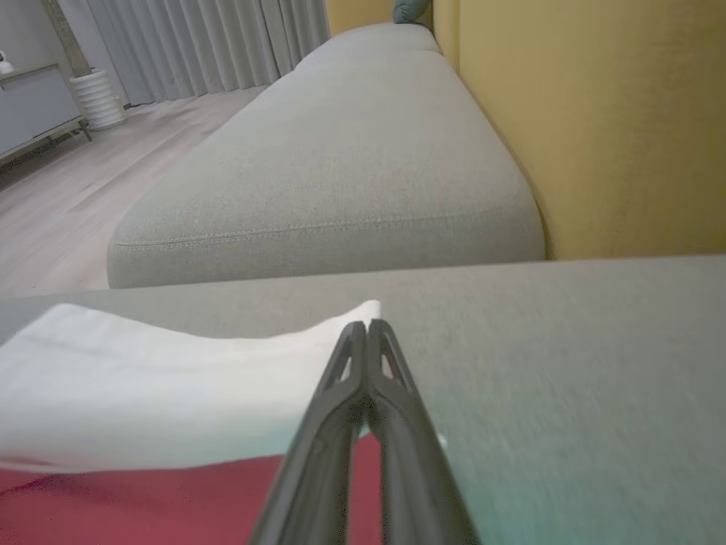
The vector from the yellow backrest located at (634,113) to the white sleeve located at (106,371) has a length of 41.3 centimetres.
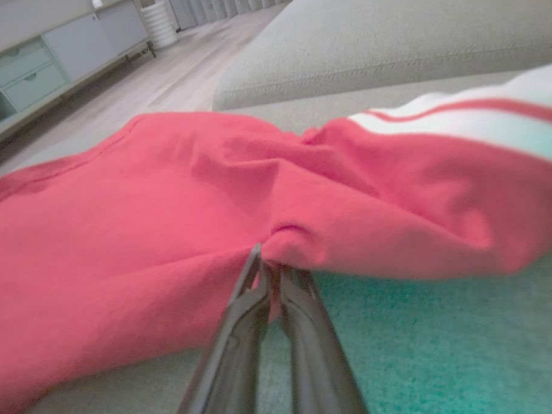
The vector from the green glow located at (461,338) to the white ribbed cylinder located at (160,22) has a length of 354.1 centimetres.
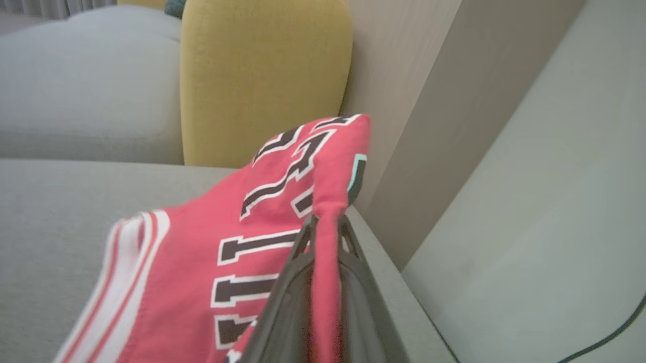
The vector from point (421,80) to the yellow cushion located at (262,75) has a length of 25.6 centimetres.
